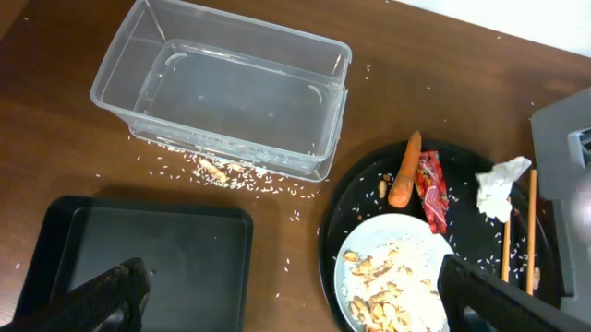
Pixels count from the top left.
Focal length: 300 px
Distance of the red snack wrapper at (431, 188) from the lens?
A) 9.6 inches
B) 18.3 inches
B)
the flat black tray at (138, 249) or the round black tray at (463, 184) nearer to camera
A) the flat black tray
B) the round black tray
A)
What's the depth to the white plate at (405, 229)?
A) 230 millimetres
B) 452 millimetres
B)
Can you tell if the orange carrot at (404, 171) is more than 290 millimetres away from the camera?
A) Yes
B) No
A)
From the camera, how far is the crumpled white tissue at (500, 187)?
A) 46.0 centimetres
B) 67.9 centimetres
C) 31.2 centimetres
A)
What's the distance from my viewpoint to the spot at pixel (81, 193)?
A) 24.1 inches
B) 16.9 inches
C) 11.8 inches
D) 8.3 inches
B)
